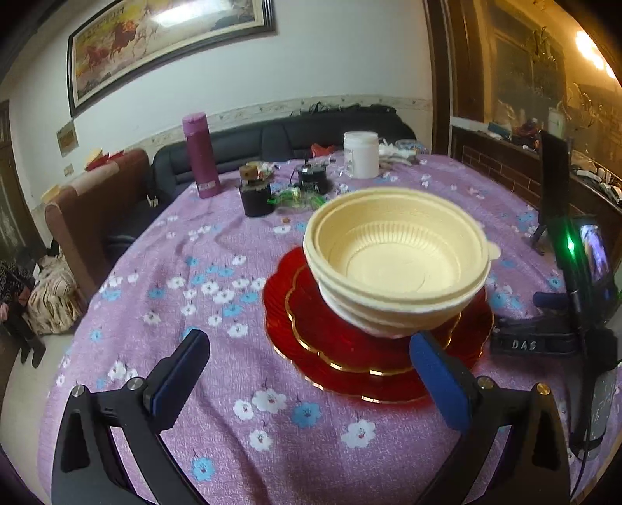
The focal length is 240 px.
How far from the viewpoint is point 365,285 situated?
13.5 centimetres

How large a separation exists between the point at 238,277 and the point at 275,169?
0.41 m

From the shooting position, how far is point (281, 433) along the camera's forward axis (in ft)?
0.47

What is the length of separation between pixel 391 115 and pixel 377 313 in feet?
5.72

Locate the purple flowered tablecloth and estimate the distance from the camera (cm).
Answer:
(175, 287), 28.7 cm

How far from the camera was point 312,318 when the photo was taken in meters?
0.22

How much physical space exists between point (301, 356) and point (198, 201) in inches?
20.43

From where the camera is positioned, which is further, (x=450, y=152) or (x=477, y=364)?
(x=450, y=152)

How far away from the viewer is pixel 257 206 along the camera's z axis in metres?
0.42

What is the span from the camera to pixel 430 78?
1.33 m

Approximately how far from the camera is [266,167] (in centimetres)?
59.5

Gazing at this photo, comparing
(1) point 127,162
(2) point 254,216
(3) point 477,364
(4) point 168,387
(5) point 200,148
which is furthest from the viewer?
(1) point 127,162

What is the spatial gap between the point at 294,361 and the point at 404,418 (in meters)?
0.10

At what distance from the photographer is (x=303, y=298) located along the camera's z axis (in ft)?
0.75

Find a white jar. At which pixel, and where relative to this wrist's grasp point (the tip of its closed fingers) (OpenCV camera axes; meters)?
(360, 154), offset (0.116, -0.281, 0.372)

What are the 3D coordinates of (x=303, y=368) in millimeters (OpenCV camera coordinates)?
(-5, 72, 149)

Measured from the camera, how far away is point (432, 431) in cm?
12.9

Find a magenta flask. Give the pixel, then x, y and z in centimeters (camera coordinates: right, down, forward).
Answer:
[200,156], at (-26.8, -25.8, 50.2)

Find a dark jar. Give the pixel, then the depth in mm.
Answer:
(255, 195), 410 mm

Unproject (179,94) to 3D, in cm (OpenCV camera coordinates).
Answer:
(-96.5, -123.9, 124.7)

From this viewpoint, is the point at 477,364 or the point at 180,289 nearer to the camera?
the point at 477,364
